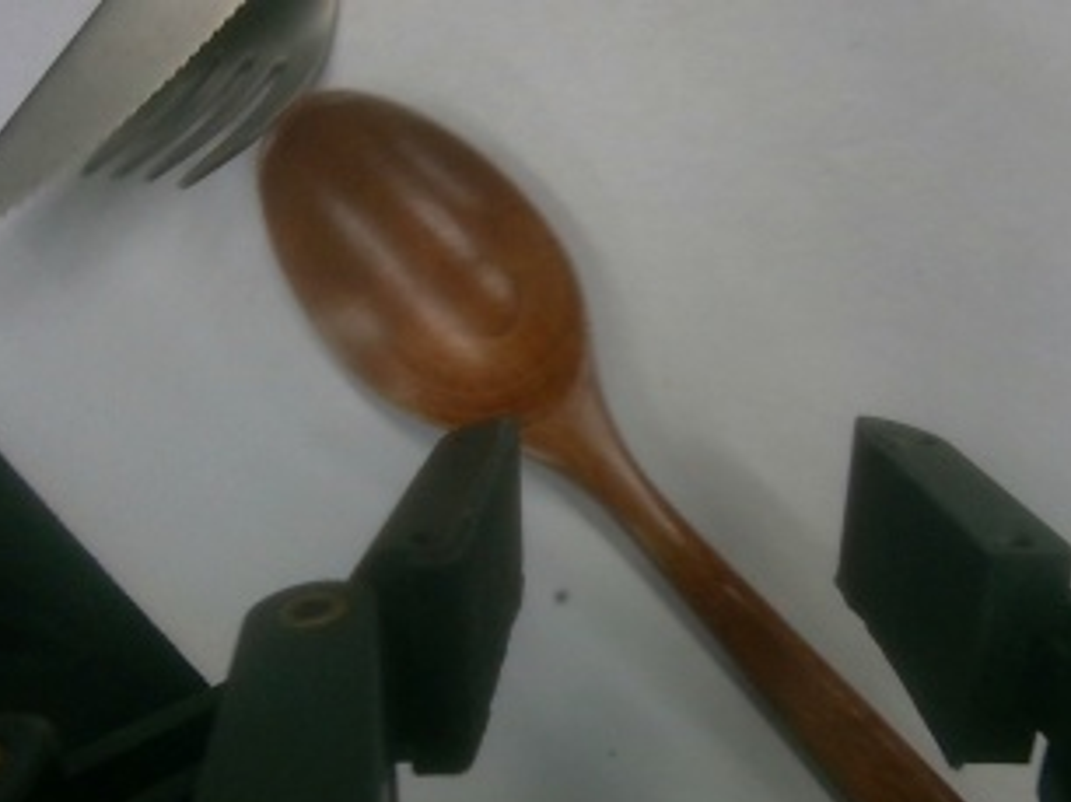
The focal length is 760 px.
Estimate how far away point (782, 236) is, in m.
0.14
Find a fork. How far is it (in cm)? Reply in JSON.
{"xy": [264, 57], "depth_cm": 13.6}
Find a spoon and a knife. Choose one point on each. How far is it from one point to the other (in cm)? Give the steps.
Spoon: at (428, 271), depth ≈ 10.5 cm
Knife: at (138, 40), depth ≈ 13.1 cm
Difference in the image plane ≈ 7.3 cm
Depth difference = 13.1 − 10.5 = 2.6 cm
Total distance = √(difference in the image plane² + depth difference²) = √(7.3² + 2.6²) = 7.7 cm
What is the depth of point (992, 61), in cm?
14.3
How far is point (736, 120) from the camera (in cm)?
14.2
